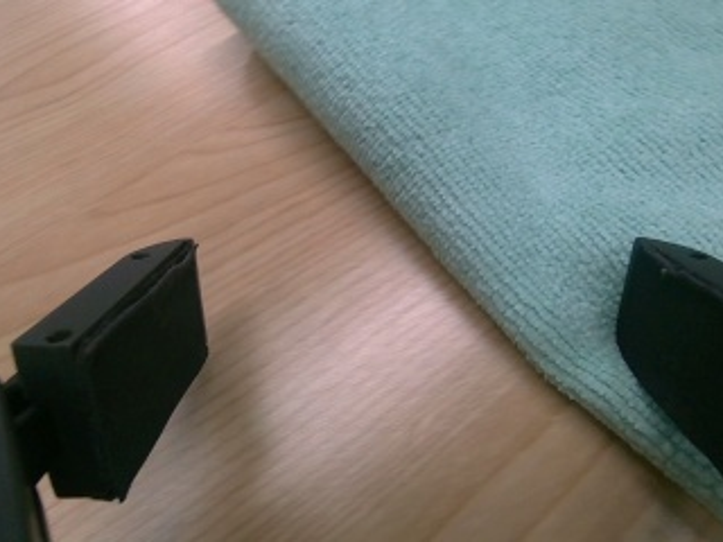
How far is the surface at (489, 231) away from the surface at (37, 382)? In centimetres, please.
7.7 centimetres

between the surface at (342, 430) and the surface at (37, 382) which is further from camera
the surface at (342, 430)

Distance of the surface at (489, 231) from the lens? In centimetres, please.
9.6 centimetres

